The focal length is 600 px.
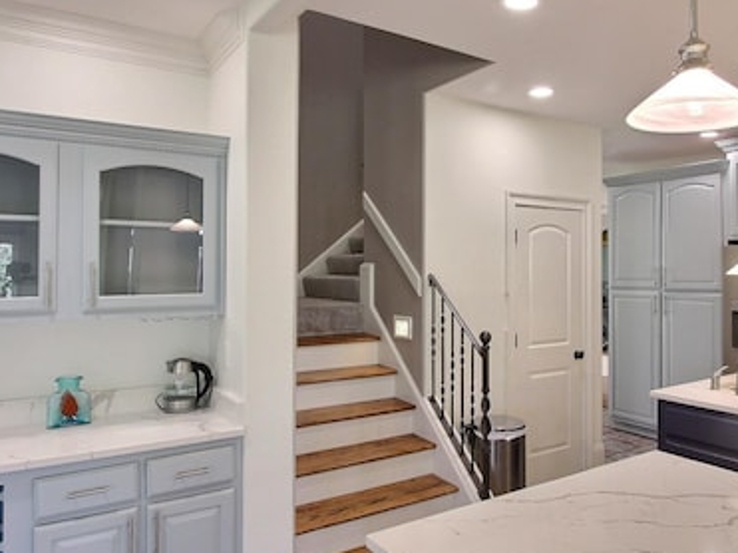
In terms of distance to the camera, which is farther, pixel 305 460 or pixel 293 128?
pixel 305 460

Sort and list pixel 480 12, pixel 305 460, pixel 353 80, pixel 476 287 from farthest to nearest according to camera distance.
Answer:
pixel 353 80
pixel 476 287
pixel 305 460
pixel 480 12

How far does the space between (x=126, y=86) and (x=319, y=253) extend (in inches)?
105

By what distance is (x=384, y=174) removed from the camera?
430 centimetres

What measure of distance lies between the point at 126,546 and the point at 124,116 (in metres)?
1.86

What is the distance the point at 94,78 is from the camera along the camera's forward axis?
288 cm

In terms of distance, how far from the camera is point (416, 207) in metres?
3.89

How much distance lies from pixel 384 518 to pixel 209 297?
1.42 m

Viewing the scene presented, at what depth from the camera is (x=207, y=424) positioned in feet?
8.79

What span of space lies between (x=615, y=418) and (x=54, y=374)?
191 inches

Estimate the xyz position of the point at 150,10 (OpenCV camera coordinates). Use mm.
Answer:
(-917, -1132, 2682)

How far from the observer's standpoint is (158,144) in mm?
2682

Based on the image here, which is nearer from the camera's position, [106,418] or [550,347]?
[106,418]

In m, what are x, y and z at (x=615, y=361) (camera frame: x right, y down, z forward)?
(2.41, 0.82, 5.67)

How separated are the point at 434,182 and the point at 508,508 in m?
2.55

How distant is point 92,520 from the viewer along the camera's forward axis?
2.37m

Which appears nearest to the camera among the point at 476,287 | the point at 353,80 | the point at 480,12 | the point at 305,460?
the point at 480,12

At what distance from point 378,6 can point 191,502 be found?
7.25ft

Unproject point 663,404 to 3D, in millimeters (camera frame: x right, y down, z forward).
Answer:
(1531, 665, 2995)

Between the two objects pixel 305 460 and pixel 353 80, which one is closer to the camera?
pixel 305 460

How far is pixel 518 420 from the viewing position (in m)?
3.70

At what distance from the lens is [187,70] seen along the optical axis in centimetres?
306

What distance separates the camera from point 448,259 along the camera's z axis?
3896 mm
